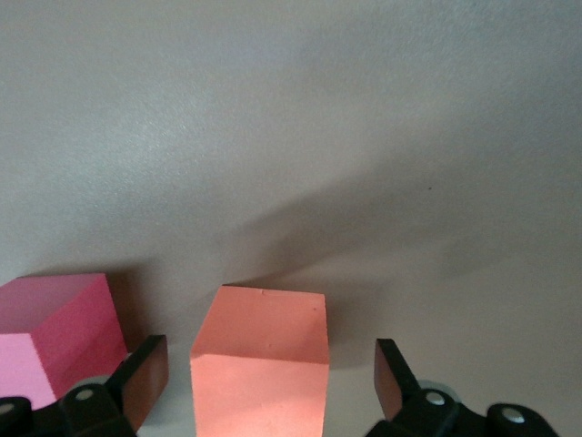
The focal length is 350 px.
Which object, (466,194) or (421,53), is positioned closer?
(421,53)

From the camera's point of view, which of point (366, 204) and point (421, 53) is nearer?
point (421, 53)

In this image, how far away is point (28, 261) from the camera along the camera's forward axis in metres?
0.213

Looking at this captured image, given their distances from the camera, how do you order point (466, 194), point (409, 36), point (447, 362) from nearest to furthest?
point (409, 36) → point (466, 194) → point (447, 362)

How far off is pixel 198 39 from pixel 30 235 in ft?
0.496

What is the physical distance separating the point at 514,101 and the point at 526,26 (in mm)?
32

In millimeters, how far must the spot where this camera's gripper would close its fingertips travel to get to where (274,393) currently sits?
17

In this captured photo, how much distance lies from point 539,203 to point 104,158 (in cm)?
23.3

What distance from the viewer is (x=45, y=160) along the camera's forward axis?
19.1cm

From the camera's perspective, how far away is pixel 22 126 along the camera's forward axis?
7.27 inches

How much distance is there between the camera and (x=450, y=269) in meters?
0.199

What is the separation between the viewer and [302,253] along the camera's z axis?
0.201 meters

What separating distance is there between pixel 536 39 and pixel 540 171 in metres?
0.062

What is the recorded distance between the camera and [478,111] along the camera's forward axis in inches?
6.71

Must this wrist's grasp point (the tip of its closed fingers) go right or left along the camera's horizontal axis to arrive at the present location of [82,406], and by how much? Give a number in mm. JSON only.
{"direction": "left", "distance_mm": 49}

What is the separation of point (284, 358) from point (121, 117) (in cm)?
14.4

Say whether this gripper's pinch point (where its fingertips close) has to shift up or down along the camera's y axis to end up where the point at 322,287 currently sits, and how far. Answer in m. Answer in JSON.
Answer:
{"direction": "up", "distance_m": 0.024}

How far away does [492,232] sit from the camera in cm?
19.1

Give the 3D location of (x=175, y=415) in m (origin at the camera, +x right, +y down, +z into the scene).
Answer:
(-0.084, 0.138, 0.250)

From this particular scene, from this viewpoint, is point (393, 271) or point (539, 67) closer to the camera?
point (539, 67)

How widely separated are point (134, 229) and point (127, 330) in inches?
2.84

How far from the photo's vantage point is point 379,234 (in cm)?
19.5

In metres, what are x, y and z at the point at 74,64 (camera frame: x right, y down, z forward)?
(-0.109, -0.078, 0.173)

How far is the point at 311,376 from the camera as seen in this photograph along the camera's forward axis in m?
0.157

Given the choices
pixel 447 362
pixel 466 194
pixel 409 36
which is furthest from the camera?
pixel 447 362

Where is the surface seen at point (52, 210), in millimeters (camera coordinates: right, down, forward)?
(-139, -7, 200)

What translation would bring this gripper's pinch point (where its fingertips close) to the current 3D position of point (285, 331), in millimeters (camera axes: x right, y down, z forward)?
(6, -8, 9)
